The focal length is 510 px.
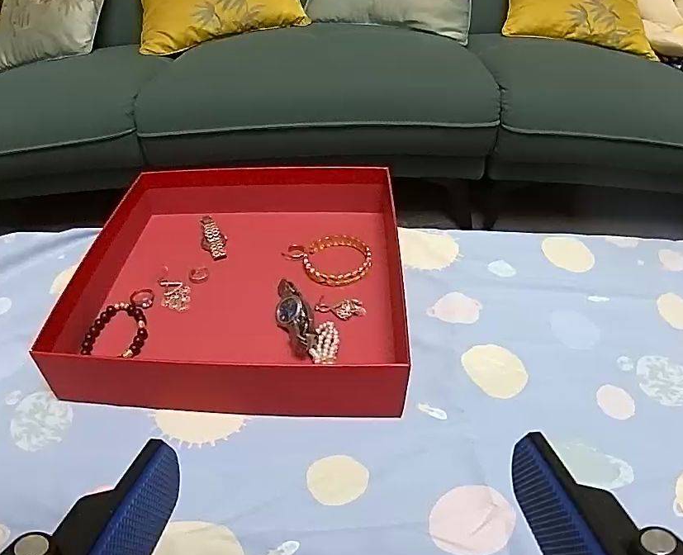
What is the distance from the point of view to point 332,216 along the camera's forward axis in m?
0.487

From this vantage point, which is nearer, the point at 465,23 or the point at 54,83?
the point at 54,83

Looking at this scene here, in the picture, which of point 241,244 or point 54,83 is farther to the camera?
point 54,83

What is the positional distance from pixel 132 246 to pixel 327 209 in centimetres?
19.0

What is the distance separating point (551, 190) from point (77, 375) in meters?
1.308

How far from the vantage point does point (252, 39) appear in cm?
108.5

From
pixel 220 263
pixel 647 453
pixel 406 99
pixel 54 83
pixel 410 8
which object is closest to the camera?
pixel 647 453

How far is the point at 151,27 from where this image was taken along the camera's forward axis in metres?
1.115

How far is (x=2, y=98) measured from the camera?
954mm

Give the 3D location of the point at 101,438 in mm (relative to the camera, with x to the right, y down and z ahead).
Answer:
(-156, 103, 293)

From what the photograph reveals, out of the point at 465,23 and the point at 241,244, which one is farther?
the point at 465,23

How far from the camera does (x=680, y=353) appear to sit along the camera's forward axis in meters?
0.342

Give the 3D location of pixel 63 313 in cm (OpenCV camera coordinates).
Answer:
(-19.9, 2.4, 32.6)

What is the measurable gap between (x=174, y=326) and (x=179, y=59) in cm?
88.5

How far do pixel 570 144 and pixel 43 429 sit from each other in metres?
0.977

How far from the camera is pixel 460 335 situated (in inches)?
14.31

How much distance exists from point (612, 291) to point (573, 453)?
0.179 meters

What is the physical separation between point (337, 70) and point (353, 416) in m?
0.794

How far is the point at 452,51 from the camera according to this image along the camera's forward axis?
39.87 inches

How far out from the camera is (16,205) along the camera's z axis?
132.0 cm

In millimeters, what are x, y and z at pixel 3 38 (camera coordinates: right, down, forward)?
(-963, -699, 1103)

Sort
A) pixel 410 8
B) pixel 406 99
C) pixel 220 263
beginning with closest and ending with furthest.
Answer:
pixel 220 263, pixel 406 99, pixel 410 8

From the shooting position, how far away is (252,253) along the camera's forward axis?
17.51 inches
